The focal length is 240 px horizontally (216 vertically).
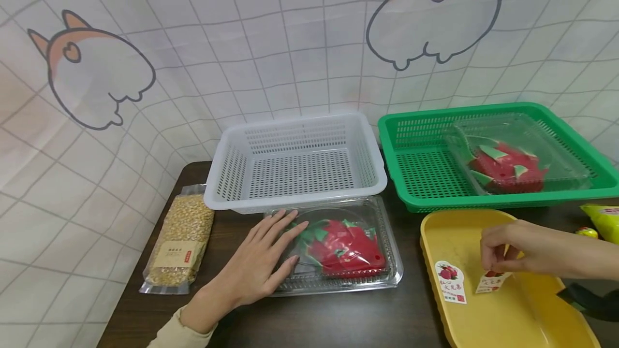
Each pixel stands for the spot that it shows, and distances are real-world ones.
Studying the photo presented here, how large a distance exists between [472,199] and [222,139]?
20.73 inches

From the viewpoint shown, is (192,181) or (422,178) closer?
(422,178)

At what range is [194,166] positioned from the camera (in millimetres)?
687

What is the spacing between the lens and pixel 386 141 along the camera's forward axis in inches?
19.58

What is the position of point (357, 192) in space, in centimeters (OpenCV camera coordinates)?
(8.5, 3.6, 43.8)

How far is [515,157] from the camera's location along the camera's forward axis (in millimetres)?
427

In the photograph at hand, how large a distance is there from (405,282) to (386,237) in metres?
0.109

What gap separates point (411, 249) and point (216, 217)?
41.9 cm

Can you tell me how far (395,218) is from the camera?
19.25 inches

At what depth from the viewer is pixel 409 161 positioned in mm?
584

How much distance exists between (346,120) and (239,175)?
0.308 m

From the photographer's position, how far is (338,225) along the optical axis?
0.403m

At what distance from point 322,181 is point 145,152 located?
39.4cm

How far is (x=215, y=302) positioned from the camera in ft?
1.064

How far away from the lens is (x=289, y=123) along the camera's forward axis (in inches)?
23.97

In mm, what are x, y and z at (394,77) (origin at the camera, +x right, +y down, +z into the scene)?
(165, -212, 475)

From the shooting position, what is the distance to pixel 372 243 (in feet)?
1.235

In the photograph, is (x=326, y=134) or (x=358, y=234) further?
(x=326, y=134)

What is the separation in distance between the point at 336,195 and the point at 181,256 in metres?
0.321

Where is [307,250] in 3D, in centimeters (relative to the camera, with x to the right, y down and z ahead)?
(-0.5, 14.3, 40.6)

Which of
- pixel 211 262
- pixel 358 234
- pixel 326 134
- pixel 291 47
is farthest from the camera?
pixel 326 134

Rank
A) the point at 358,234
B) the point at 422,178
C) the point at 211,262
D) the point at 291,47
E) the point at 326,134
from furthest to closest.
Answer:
the point at 326,134, the point at 422,178, the point at 211,262, the point at 291,47, the point at 358,234

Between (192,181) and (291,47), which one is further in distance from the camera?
(192,181)
